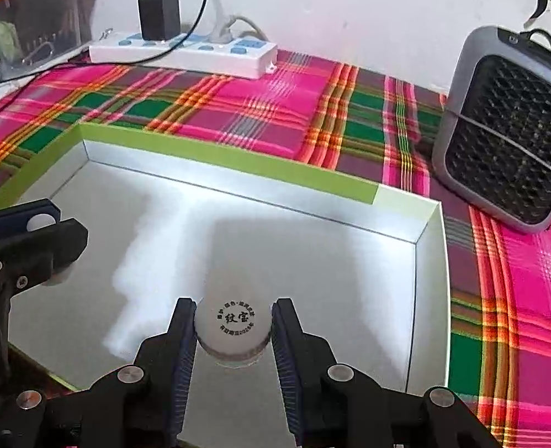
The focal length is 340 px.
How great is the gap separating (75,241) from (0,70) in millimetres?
478

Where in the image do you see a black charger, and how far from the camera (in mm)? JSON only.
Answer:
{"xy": [159, 16], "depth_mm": 348}

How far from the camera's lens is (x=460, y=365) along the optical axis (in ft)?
0.483

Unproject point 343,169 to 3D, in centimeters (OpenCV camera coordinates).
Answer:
(5.1, -4.0, 24.8)

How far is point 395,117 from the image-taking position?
1.065 ft

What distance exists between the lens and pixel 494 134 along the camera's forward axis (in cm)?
19.3

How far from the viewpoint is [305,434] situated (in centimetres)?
6.7

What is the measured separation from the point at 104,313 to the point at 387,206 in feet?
0.527

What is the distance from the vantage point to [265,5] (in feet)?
1.313

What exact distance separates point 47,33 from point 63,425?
574mm

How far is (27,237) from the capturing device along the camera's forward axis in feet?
0.313

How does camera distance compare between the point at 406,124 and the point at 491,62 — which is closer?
the point at 491,62

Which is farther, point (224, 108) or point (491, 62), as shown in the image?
point (224, 108)

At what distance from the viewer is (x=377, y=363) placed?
14.5 centimetres

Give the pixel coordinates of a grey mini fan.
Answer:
(520,136)

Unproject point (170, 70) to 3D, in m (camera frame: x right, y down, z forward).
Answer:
(-0.121, -0.185, 0.364)

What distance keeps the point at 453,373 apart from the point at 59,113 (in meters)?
0.389

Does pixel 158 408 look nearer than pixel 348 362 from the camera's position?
Yes

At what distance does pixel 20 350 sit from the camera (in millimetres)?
116
